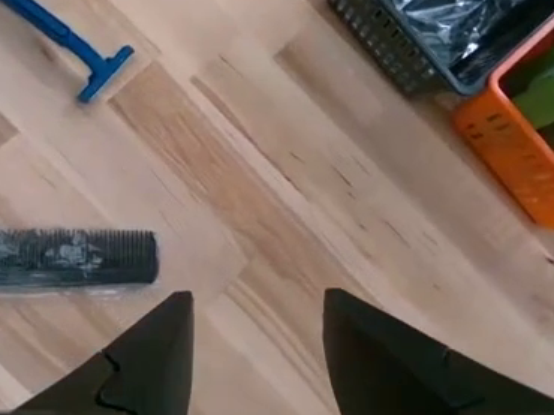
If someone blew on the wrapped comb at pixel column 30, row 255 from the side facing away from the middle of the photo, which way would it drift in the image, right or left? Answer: right
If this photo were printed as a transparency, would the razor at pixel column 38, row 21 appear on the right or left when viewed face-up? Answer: left
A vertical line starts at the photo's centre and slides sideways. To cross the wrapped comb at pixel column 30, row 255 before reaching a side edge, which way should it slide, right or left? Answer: left
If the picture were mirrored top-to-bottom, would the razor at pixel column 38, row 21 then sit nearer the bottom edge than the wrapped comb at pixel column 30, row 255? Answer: yes
